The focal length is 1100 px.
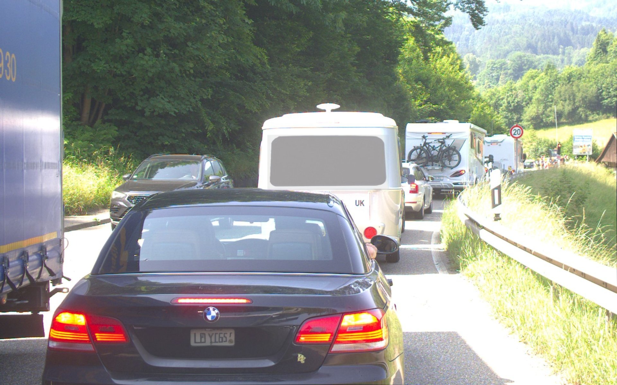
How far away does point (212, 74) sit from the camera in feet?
130

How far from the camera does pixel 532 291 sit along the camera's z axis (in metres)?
10.9

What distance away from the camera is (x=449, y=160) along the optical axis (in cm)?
3816

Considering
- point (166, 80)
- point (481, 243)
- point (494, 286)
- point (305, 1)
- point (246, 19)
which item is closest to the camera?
point (494, 286)

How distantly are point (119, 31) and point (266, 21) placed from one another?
9.25 m

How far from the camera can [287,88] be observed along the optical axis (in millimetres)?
41655

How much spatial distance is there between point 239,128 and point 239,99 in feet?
6.24

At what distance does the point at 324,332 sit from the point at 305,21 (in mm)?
42448

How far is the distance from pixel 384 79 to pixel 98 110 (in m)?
31.5

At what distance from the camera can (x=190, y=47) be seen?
1400 inches

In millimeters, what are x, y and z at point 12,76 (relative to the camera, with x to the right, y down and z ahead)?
(-1931, -730, 7240)

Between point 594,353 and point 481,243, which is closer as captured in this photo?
point 594,353

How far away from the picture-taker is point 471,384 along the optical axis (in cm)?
759

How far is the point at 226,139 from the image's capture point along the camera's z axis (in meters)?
39.0

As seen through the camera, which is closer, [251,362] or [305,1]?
[251,362]

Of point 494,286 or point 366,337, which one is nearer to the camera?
point 366,337

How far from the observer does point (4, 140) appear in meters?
7.12

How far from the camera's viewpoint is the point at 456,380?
776 centimetres

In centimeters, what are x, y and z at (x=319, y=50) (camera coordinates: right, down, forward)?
(62, -624, 4993)

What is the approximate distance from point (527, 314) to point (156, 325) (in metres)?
5.43

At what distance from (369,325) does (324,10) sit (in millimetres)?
38289

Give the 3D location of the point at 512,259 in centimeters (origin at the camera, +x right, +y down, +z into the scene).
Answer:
(211, 72, 1130)

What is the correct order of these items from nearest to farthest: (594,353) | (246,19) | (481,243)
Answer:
1. (594,353)
2. (481,243)
3. (246,19)
